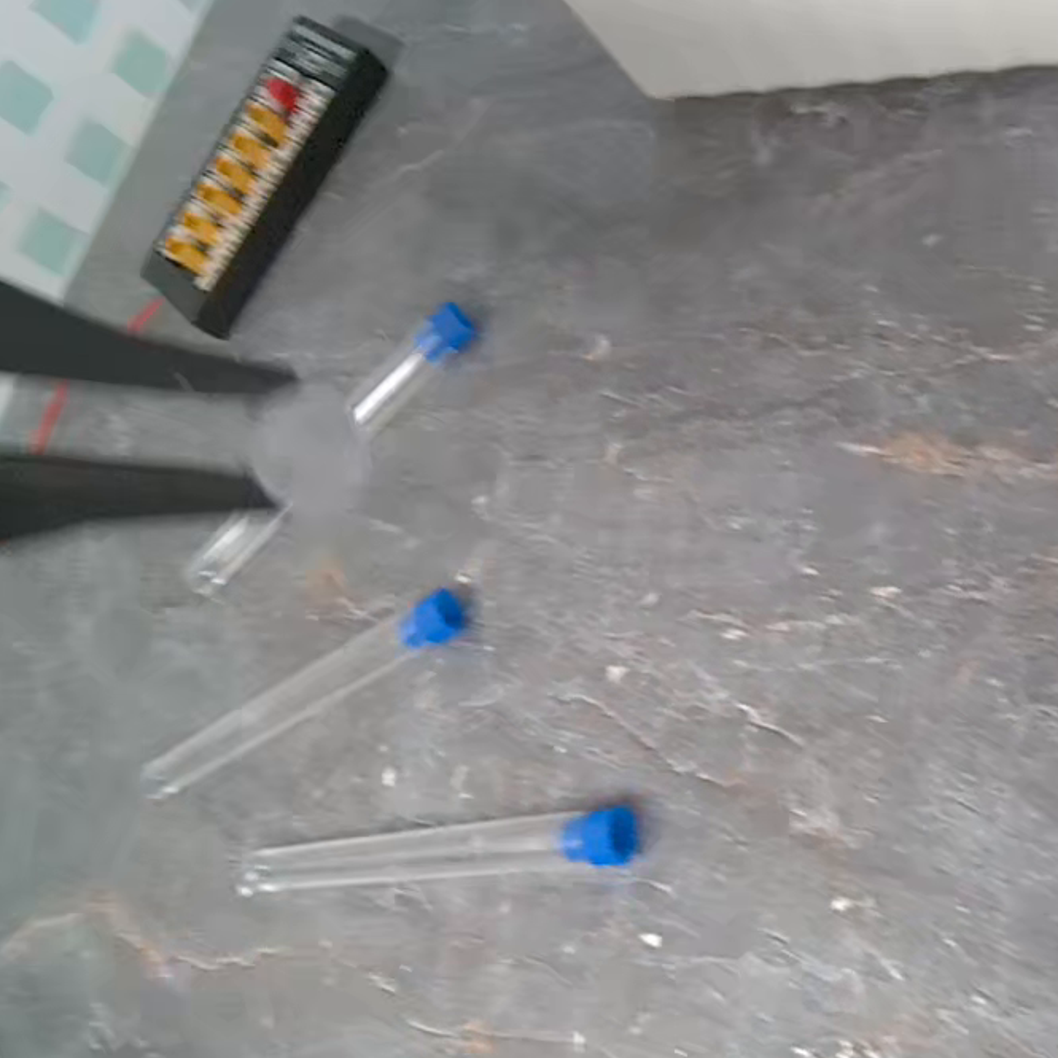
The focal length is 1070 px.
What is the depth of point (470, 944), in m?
0.337
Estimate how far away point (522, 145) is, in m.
0.440
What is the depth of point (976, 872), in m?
0.268
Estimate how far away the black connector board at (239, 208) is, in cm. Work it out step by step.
Real size ≈ 14.2 cm
Opposite edges: (178, 307), (347, 36)
Size in the image = √((347 - 178)² + (307 - 36)²) = 319 px
Depth = focal length · real size / size in the image = 1070 · 14.2 / 319 = 47.6 cm
